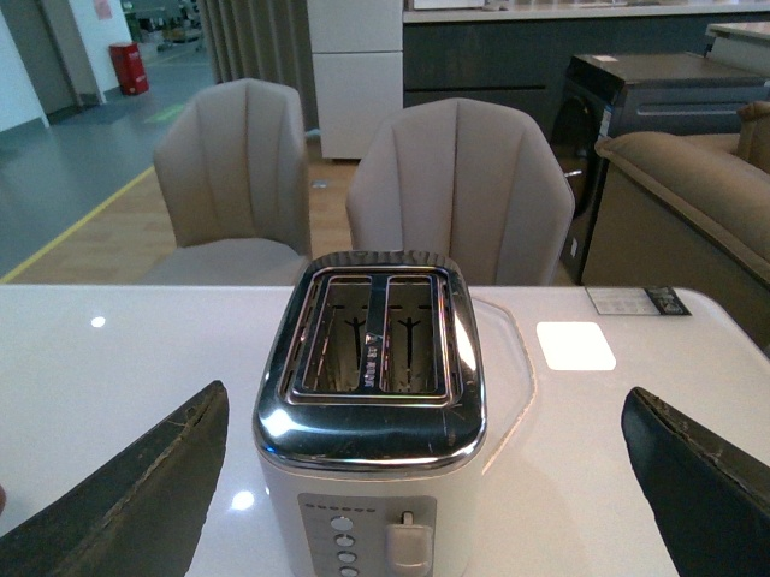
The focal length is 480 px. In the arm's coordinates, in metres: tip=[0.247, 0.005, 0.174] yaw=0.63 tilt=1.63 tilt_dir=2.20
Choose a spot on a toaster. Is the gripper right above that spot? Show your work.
Toaster: pixel (372, 362)
Where the gripper would land: below the image
Offset right in the image ≈ -0.022 m
Offset up in the image ≈ 0.204 m
Image right, in the arm's axes = (cos(yaw), sin(yaw)) = (cos(0.63), sin(0.63)) = (0.808, 0.589)
Image up, in the arm's axes = (-sin(yaw), cos(yaw)) = (-0.589, 0.808)
Move = offset right × image right + offset up × image up = -0.022 × (0.808, 0.589) + 0.204 × (-0.589, 0.808) = (-0.138, 0.152) m
Goal = tip + move = (0.247, 0.005) + (-0.138, 0.152) = (0.109, 0.157) m
Distance to move = √((-0.138)² + 0.152²) = 0.205 m
Lined up (within 0.02 m)? 0.205 ≥ 0.02, so no
